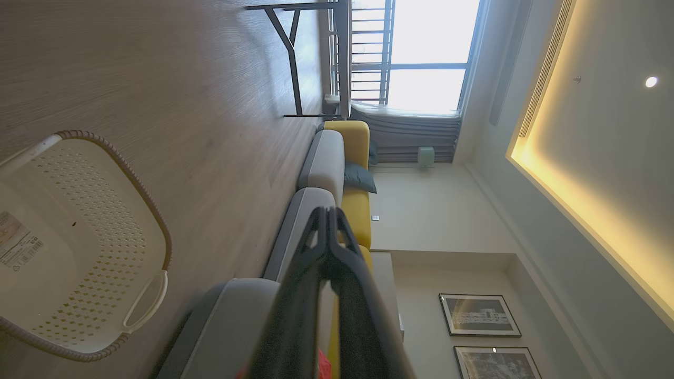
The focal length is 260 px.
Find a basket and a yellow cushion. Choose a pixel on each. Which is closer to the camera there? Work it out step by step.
Basket: at (85, 241), depth ≈ 45.7 cm
Yellow cushion: at (354, 207), depth ≈ 268.3 cm
Compare the depths: 45.7 < 268.3
Closer to the camera: basket
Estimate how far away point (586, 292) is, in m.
1.99
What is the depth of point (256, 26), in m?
1.25
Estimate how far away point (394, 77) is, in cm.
373.0
